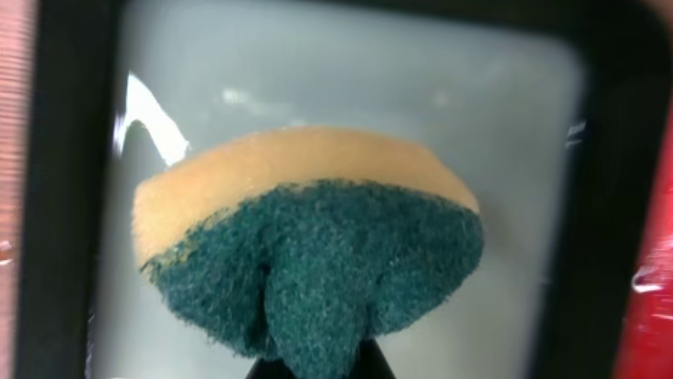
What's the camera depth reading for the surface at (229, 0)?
0.16 m
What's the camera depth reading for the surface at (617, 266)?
0.15 m
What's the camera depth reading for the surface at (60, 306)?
0.16 m
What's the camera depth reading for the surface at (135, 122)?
0.17 m
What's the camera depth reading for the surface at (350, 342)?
0.07 m
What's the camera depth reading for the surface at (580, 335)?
0.16 m
